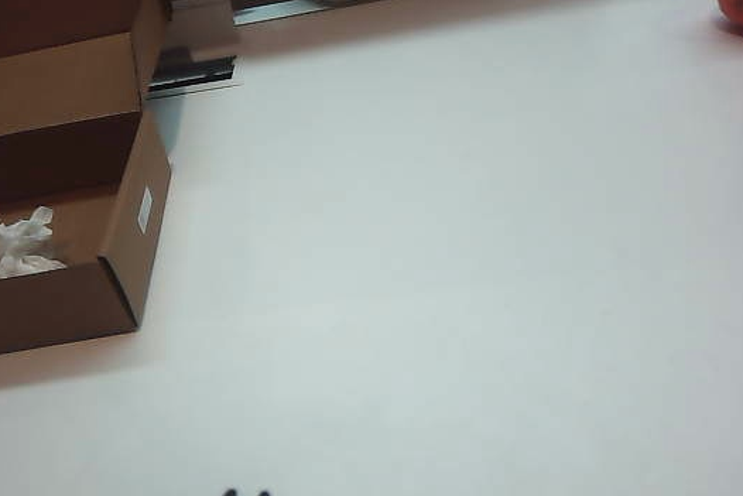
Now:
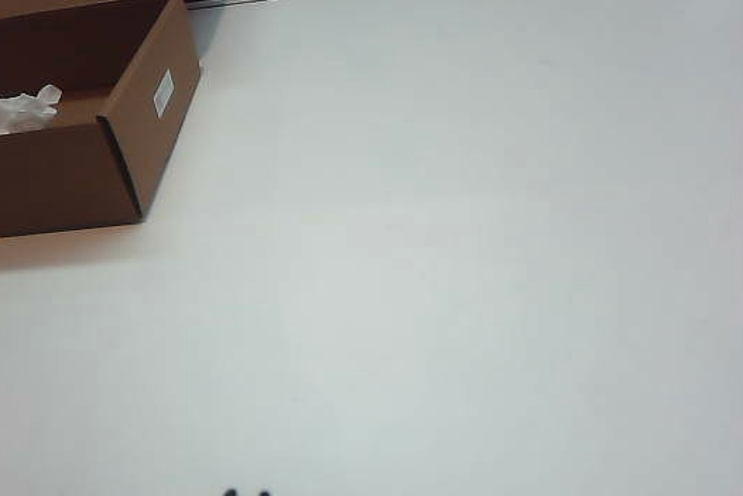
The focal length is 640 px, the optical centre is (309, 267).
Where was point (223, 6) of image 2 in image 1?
[183, 95]
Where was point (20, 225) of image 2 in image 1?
[32, 341]
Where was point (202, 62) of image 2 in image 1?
[171, 158]
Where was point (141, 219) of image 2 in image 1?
[137, 328]
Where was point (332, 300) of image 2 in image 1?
[304, 399]
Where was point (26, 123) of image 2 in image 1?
[27, 247]
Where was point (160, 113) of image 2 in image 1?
[143, 229]
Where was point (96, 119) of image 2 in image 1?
[97, 259]
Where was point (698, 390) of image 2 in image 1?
[582, 463]
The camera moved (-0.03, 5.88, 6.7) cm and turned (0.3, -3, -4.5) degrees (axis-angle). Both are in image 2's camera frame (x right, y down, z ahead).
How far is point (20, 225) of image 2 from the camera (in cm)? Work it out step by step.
Match in image 1: (32, 341)
Lens distortion: small
With the camera's turn undone = (32, 341) rotated by (-0.3, 3, 4.5) degrees = (66, 323)
Shift in y = 323 - 225 = 98 px
Pixels from centre = 323 - 267 = 56 px
Depth = (focal length * move down - pixels from centre * move ahead) / shift = (640 * 5.88 - 56 * 6.7) / 98 = (3763.2 - 375.2) / 98 = 3388 / 98 = 34.6 cm
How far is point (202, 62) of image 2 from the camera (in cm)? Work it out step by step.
Match in image 1: (171, 158)
Lens distortion: small
With the camera's turn undone = (171, 158) rotated by (-0.3, 3, 4.5) degrees = (214, 153)
Shift in y = 153 - 62 = 91 px
Pixels from centre = 153 - 267 = -114 px
Depth = (focal length * move down - pixels from centre * move ahead) / shift = (640 * 5.88 - (-114) * 6.7) / 91 = (3763.2 - (-763.8)) / 91 = 4527 / 91 = 49.7 cm
